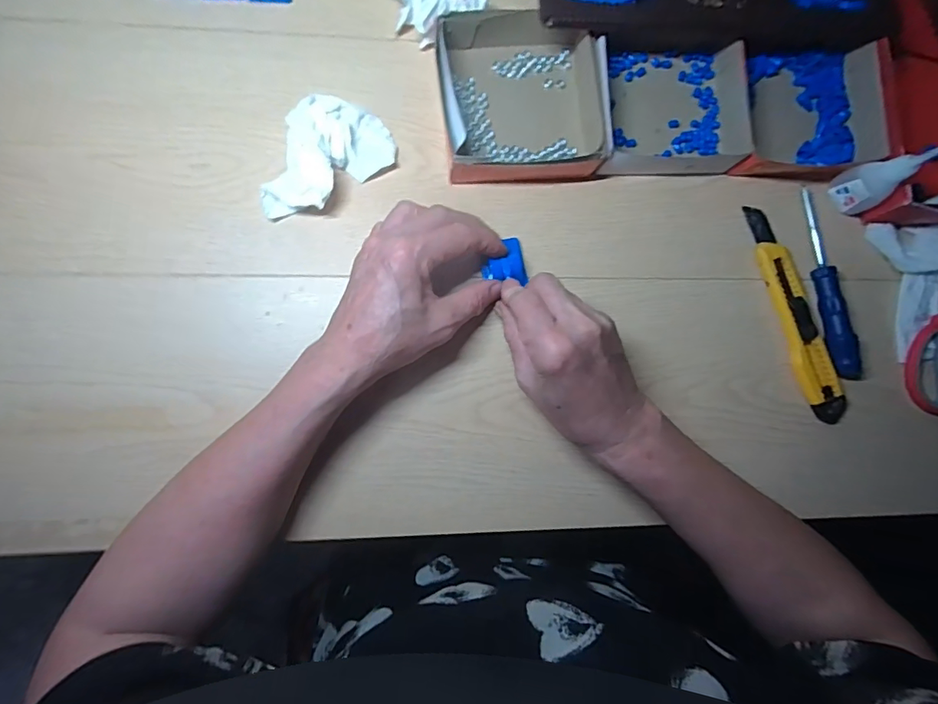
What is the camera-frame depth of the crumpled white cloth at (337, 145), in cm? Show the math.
Edges: (262, 206), (388, 129)
Actual size across the view ≈ 11.1 cm
Apparent size = √((388 − 262)² + (206 − 129)²) = 148 px
Focal length ≈ 500 px
Depth = focal length × actual size / apparent size = 500 × 11.1 / 148 = 37.5 cm
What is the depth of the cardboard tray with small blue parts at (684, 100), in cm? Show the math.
Edges: (611, 108), (749, 108)
Actual size across the view ≈ 11.2 cm
Apparent size = 749 − 611 = 138 px
Depth = focal length × actual size / apparent size = 500 × 11.2 / 138 = 40.6 cm
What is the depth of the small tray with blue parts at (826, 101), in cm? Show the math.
Edges: (728, 173), (885, 40)
Actual size across the view ≈ 17.1 cm
Apparent size = √((885 − 728)² + (173 − 40)²) = 206 px
Depth = focal length × actual size / apparent size = 500 × 17.1 / 206 = 41.5 cm
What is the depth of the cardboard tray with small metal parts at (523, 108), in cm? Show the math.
Edges: (440, 96), (609, 96)
Actual size across the view ≈ 13.3 cm
Apparent size = 609 − 440 = 169 px
Depth = focal length × actual size / apparent size = 500 × 13.3 / 169 = 39.3 cm
